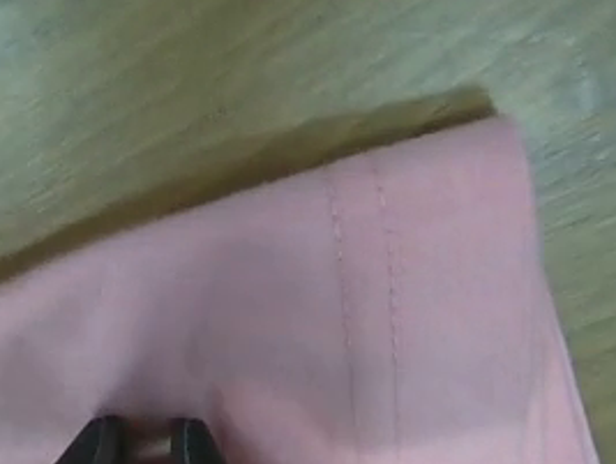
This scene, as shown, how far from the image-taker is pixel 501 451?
0.150 m

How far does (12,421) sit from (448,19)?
90 millimetres

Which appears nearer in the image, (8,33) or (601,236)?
(8,33)

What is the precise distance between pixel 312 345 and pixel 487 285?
2.8 cm

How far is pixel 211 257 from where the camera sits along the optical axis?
0.135 metres

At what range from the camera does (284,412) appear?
14.3cm

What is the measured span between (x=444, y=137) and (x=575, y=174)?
0.068 feet

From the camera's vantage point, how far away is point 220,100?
130 mm

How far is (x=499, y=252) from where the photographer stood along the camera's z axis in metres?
0.139

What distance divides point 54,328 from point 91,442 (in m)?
0.020

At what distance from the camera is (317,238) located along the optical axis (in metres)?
0.136

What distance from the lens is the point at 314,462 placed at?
146 millimetres

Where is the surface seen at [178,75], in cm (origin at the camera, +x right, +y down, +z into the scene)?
(-1.8, -2.2, 12.8)

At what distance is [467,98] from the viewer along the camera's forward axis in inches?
5.24

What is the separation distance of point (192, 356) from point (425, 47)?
0.057 m

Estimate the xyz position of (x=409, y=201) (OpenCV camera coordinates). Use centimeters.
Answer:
(1.4, -0.4, 13.5)

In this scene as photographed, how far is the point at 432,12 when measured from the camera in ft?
0.421

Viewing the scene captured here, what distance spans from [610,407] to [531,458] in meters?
0.016

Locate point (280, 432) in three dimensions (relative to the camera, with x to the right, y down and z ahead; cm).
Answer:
(-0.4, 3.2, 14.4)
